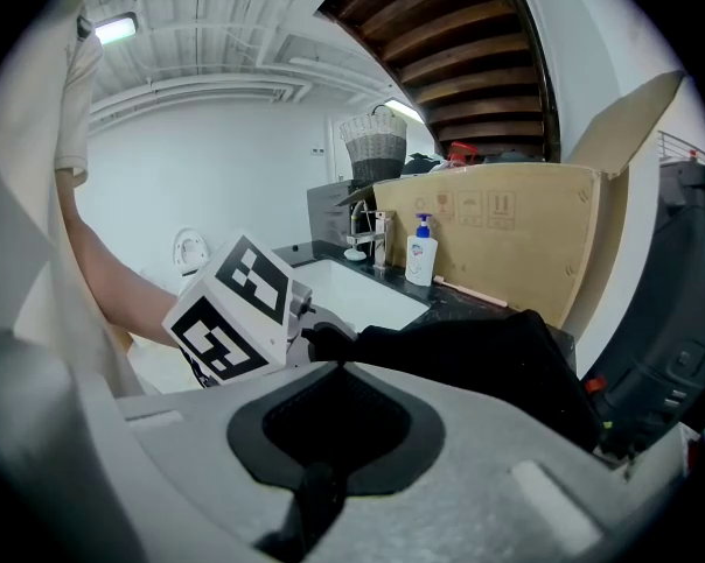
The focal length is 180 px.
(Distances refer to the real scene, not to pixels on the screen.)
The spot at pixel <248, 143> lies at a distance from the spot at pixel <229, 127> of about 0.32 m.
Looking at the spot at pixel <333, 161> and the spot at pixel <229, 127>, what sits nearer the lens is the spot at pixel <229, 127>.
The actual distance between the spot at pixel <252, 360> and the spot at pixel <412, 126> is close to 3.99 m.
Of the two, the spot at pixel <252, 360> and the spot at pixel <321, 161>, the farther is the spot at pixel <321, 161>.
